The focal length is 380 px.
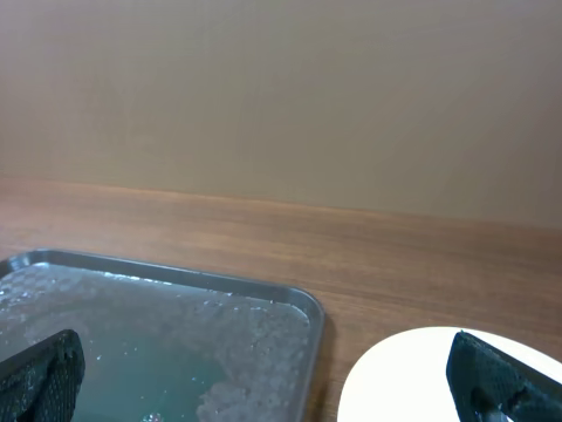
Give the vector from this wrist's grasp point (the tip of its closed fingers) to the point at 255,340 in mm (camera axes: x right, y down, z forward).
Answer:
(-20, 86, 257)

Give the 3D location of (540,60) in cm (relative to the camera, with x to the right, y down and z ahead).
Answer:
(32.5, -18.9, 48.4)

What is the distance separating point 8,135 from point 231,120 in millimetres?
493

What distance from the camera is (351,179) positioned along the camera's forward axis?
1.998ft

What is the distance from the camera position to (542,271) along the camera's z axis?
465mm

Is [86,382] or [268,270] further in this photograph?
[268,270]

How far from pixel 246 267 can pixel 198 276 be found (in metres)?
0.07

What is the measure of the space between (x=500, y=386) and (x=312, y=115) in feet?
1.76

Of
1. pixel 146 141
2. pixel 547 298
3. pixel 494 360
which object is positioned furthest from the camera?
pixel 146 141

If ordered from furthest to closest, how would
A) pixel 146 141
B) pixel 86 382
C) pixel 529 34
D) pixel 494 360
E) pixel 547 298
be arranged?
1. pixel 146 141
2. pixel 529 34
3. pixel 547 298
4. pixel 86 382
5. pixel 494 360

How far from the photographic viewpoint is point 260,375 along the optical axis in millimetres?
316

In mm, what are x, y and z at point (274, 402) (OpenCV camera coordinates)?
(-5, 148, 292)

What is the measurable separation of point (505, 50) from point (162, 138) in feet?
1.74

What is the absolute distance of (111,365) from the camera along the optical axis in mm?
324

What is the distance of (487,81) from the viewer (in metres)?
0.51

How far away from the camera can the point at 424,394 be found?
0.29 meters

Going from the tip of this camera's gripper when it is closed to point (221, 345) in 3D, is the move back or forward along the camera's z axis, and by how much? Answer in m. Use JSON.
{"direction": "forward", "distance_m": 0.252}

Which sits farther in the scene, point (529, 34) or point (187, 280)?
point (529, 34)

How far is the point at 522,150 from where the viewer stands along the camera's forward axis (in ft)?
1.75

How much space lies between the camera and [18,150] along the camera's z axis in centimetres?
75.8

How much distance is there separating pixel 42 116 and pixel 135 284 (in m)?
0.48

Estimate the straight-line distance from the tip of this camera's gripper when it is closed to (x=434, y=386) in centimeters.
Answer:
26.1

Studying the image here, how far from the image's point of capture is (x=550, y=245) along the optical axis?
52.1 centimetres

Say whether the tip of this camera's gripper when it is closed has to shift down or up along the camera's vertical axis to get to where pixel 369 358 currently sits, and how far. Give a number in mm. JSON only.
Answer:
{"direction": "down", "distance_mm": 81}

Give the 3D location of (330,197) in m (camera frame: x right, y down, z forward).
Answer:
(0.081, -0.022, 0.631)

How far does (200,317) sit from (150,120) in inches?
16.06

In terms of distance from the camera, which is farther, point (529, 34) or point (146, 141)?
point (146, 141)
